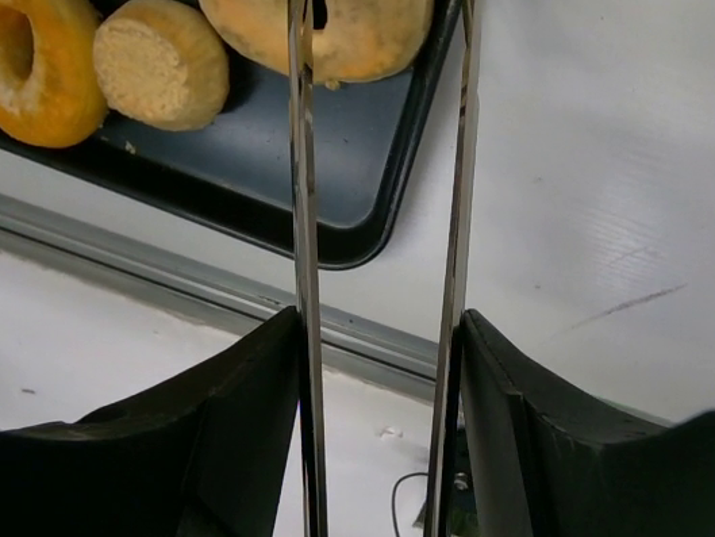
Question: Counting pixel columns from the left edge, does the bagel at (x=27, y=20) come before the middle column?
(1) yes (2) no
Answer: 1

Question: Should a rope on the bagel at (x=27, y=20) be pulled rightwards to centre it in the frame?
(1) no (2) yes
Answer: 2

